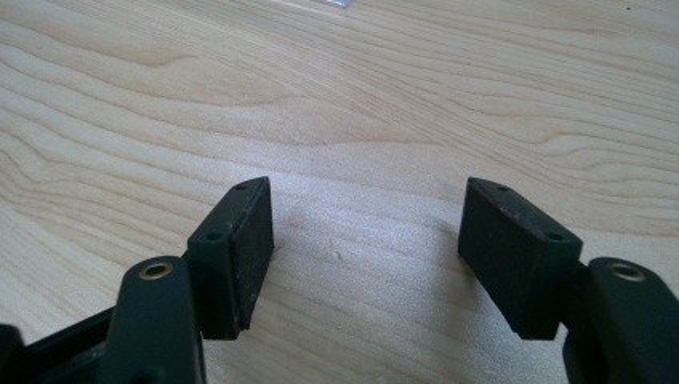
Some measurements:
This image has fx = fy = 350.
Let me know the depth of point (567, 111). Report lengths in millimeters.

137 millimeters, roughly.

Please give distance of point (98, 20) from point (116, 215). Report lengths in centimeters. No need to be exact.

They're about 11 centimeters apart.

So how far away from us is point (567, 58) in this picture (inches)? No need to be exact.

I'd say 6 inches.

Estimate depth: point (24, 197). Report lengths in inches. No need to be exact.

Estimated at 5 inches.

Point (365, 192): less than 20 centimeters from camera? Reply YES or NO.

YES

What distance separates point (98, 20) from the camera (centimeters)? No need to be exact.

Roughly 16 centimeters from the viewpoint.

